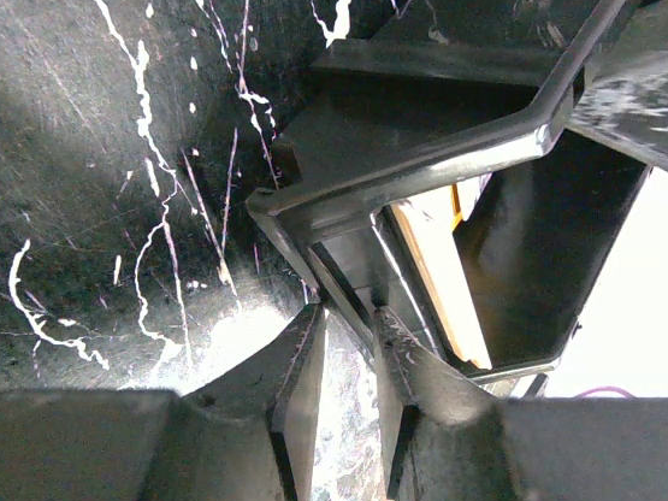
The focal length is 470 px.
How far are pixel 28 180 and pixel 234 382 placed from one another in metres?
0.06

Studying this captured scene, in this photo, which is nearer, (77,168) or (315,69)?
(77,168)

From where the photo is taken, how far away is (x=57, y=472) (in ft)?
0.10

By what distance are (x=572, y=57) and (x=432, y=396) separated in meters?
0.08

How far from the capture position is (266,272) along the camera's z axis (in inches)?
6.19

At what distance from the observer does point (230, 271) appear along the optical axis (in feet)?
0.48

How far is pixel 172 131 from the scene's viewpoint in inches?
4.66

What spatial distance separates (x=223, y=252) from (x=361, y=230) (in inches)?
1.88

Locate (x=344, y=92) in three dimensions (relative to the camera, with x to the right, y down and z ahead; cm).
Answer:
(0.3, -4.6, 13.5)

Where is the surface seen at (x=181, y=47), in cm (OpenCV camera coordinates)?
(-3.7, -4.9, 11.3)

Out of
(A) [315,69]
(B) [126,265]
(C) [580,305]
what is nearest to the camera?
(B) [126,265]

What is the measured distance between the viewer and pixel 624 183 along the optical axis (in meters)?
0.20

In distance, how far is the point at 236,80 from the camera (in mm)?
127

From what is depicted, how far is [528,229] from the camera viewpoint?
20.3 cm

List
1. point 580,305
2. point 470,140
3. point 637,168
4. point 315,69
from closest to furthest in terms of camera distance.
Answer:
point 470,140, point 315,69, point 580,305, point 637,168

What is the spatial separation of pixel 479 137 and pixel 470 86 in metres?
0.02

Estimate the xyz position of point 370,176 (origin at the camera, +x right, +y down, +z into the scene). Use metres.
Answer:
(0.008, -0.016, 0.103)

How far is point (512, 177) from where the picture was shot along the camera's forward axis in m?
0.22

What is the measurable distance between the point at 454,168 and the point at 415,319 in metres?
0.06

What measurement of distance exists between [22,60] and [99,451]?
0.294ft

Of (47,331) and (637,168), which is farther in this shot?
(637,168)

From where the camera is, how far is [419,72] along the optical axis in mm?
118

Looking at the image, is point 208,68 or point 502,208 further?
point 502,208
